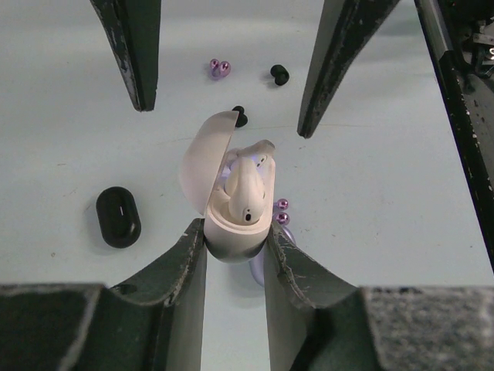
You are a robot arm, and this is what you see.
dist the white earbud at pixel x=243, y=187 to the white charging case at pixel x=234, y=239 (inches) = 0.7
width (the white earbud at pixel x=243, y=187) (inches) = 0.6
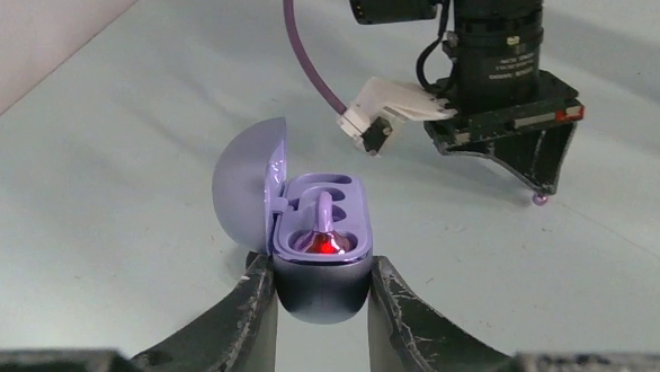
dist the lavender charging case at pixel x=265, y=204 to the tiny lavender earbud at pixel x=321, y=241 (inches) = 0.7
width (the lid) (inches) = 0.8
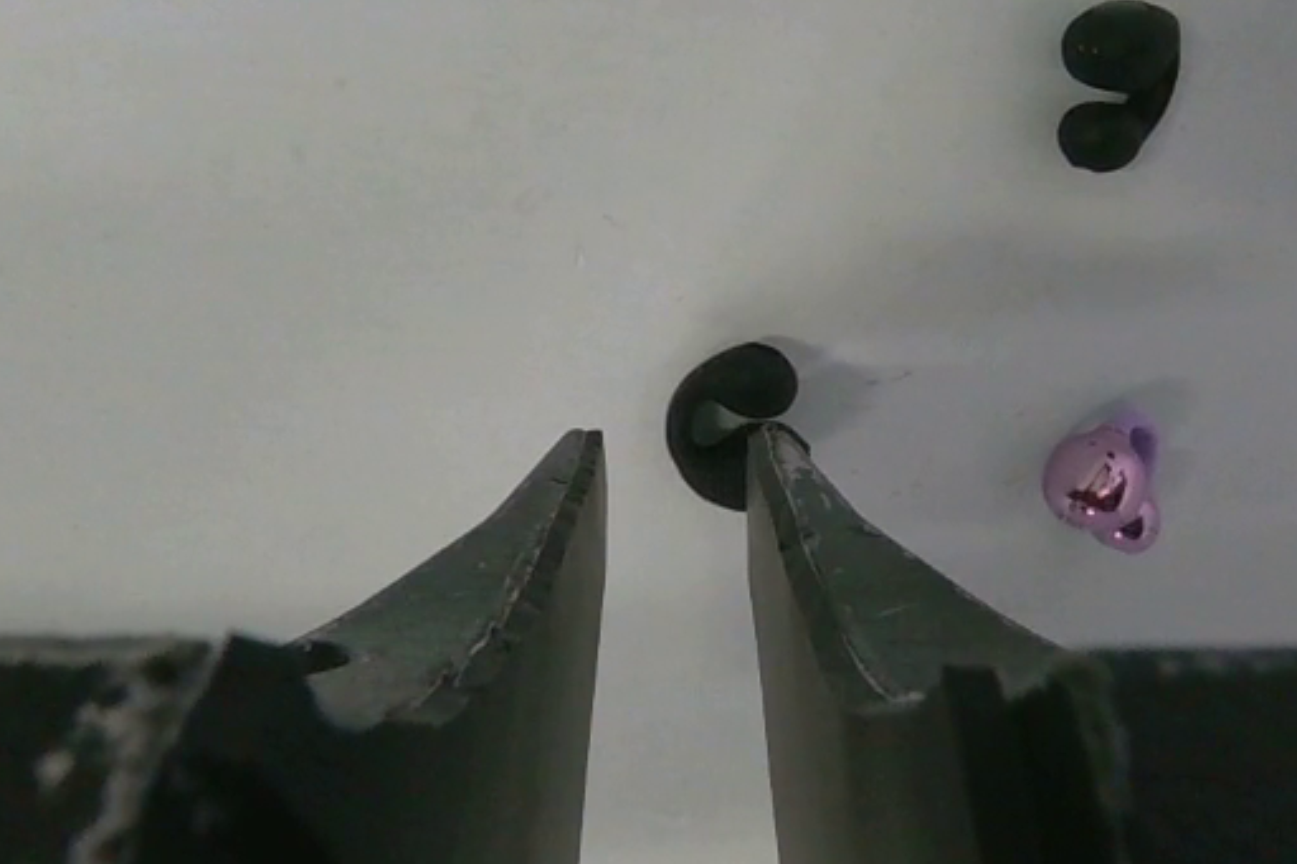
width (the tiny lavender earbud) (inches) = 0.7
